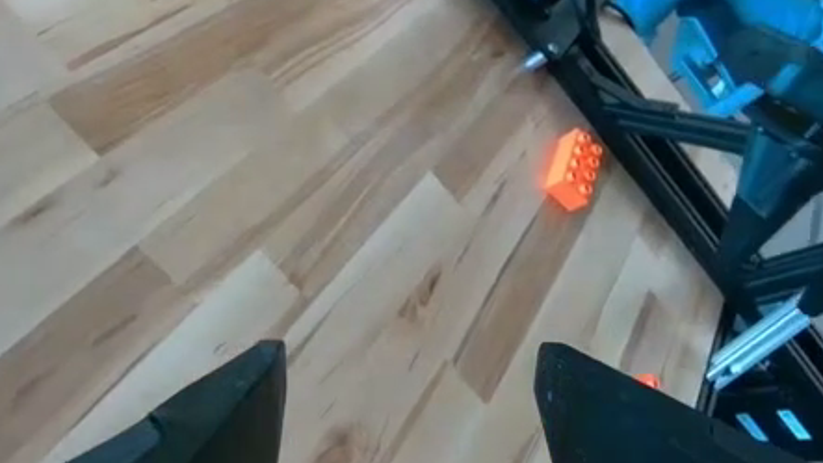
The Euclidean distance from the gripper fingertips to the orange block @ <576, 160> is 427 mm.
